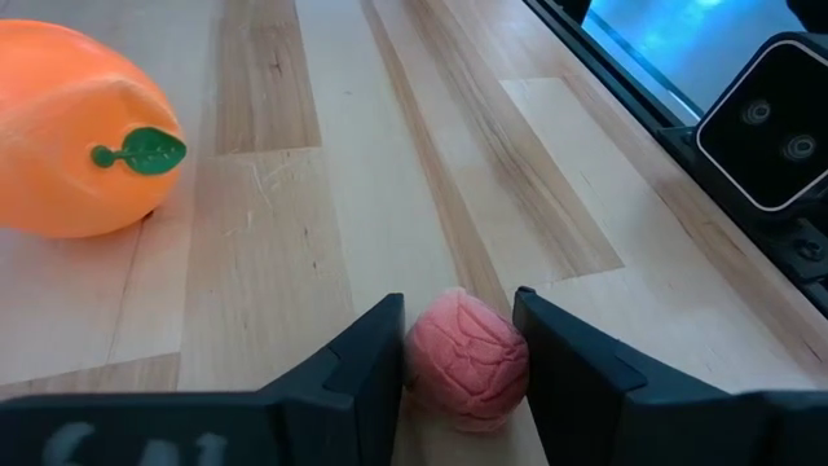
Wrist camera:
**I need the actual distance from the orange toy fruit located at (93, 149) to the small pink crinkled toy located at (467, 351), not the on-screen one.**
Approx. 10.2 centimetres

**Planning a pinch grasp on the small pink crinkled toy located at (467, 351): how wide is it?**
Approx. 2.7 centimetres

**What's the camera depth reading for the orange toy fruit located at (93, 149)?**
Approx. 10.2 centimetres

